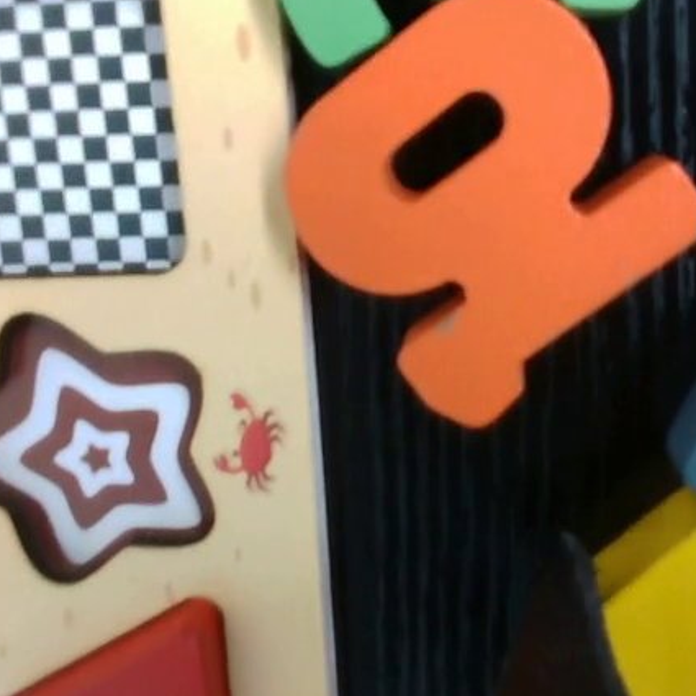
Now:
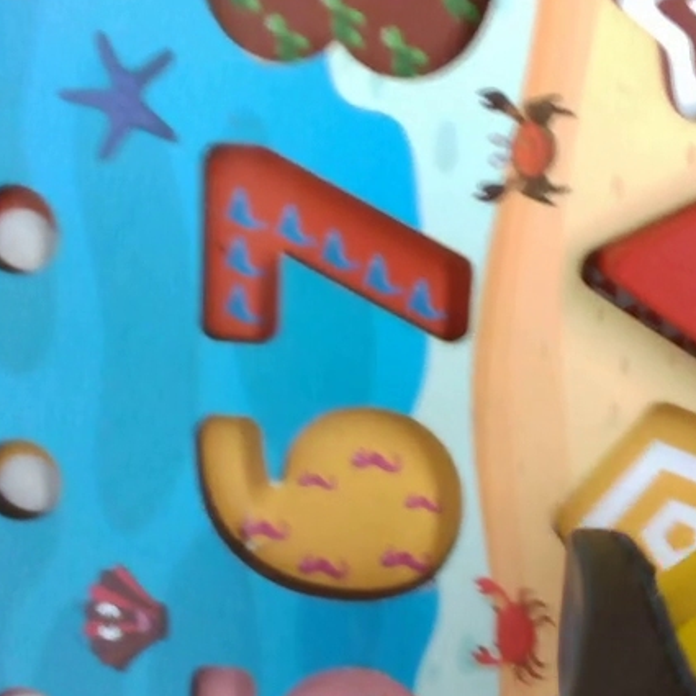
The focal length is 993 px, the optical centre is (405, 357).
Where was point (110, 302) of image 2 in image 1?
out of view
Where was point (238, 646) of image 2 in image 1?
out of view
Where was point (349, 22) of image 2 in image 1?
out of view
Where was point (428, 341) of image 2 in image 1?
out of view
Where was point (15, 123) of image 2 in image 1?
out of view
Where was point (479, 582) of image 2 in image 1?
out of view
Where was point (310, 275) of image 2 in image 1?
out of view
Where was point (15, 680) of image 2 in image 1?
out of view
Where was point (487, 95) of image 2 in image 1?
out of view
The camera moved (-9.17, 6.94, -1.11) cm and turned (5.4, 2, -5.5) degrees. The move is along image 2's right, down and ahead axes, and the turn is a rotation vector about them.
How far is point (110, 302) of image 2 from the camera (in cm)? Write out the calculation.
In image 1: out of view, so can't triangulate
Depth ≈ 14.5 cm
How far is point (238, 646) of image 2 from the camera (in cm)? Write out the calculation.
In image 1: out of view, so can't triangulate
Depth ≈ 15.2 cm
